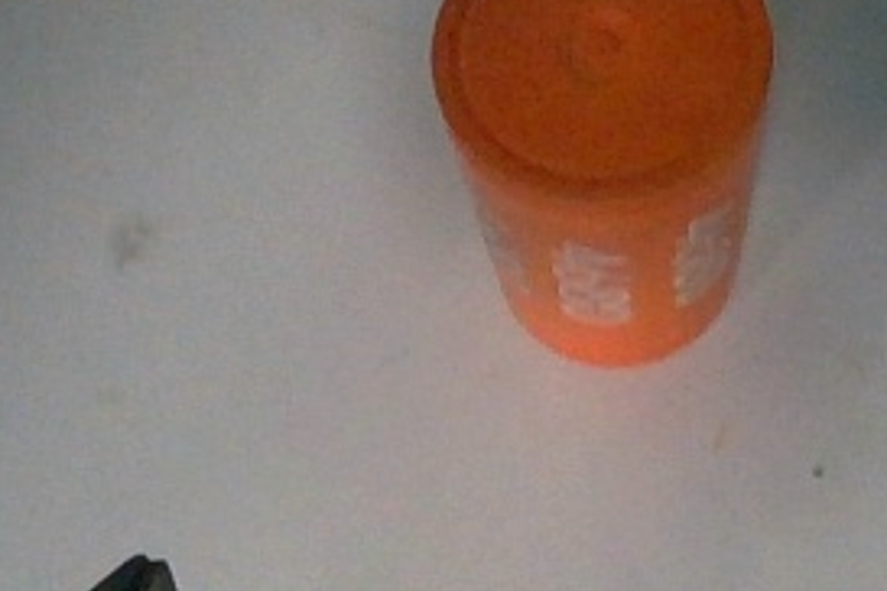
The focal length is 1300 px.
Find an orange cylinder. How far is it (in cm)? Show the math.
Location: (599, 43)
Opposite edges: (468, 179), (768, 82)
Apparent size = sqrt((768 - 468)**2 + (179 - 82)**2) = 315 px
Real size ~ 4.2 cm
Depth = focal length * real size / apparent size = 1300 * 4.2 / 315 = 17.3 cm
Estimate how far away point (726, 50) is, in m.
0.173
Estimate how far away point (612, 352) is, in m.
0.234
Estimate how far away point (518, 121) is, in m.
0.172
